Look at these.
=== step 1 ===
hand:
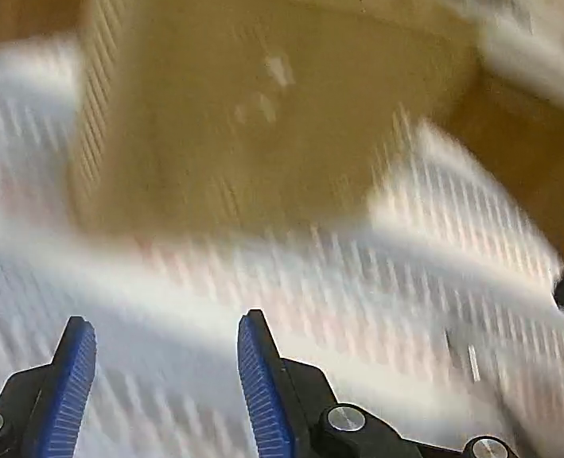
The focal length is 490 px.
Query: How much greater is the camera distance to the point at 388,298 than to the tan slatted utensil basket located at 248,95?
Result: By about 4.0 in.
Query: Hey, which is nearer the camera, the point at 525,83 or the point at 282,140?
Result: The point at 282,140 is closer.
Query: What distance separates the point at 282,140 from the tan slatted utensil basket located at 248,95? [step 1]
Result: It comes to 1.4 in.
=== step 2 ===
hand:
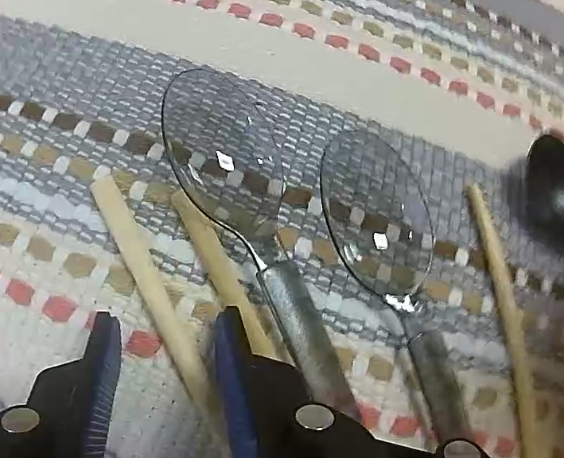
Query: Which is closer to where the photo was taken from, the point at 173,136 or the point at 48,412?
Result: The point at 48,412 is closest.
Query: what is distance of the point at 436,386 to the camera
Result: About 5.3 in from the camera.
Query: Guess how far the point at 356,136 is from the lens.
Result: 6.3 in.
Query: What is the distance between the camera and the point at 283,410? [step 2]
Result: Looks like 3.4 in.
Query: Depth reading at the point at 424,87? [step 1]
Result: About 9.2 in from the camera.
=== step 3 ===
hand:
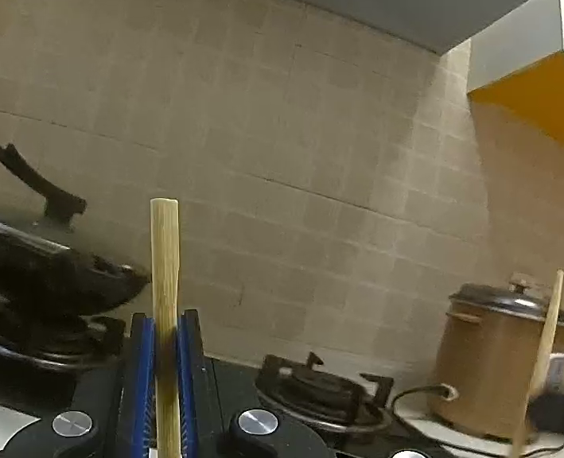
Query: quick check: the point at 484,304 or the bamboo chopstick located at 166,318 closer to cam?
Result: the bamboo chopstick located at 166,318
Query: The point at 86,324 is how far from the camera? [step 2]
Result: The point at 86,324 sits about 4.8 in away.
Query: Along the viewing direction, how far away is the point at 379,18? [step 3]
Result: I'd say 39.2 in.
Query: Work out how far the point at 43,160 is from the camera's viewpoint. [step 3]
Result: It's about 33.5 in away.
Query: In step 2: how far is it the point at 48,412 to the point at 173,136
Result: My estimate is 3.7 in.
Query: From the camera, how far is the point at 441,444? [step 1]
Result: I'd say 9.2 in.
